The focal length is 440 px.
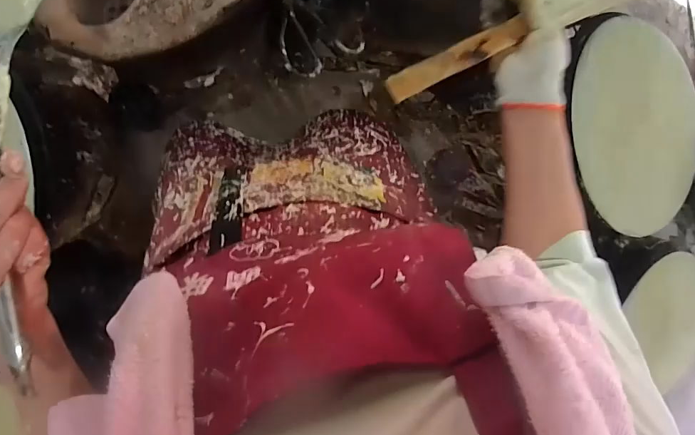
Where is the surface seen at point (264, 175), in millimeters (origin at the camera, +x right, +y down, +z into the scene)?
(-90, -47, 469)

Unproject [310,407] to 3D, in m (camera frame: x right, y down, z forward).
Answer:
(-0.018, 0.094, 0.204)

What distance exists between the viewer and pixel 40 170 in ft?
1.514

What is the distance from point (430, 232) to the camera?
0.979 ft

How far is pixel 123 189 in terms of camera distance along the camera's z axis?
3.548 ft

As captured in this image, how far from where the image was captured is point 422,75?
17.44 inches

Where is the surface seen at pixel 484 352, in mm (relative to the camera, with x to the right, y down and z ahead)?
(82, 78, 242)

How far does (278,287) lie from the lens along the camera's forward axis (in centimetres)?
26.2

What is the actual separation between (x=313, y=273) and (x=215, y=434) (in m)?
0.108

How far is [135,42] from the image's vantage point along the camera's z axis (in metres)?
0.473

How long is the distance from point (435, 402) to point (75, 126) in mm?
709

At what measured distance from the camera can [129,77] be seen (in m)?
0.800

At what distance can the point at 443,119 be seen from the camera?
3.438 feet

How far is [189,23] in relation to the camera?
482 mm
